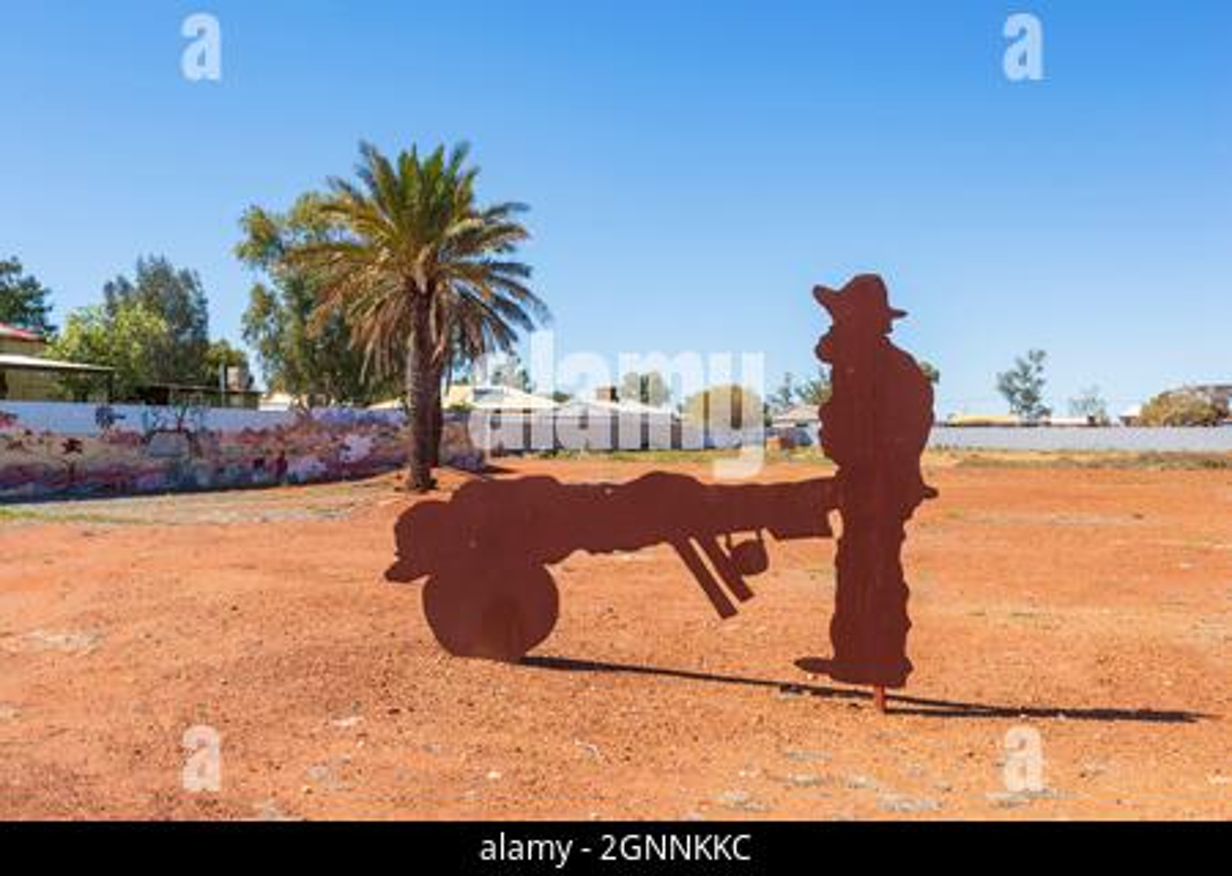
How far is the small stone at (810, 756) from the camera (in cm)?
565.6
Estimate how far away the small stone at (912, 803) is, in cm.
485.9
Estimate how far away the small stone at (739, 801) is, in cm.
485.2
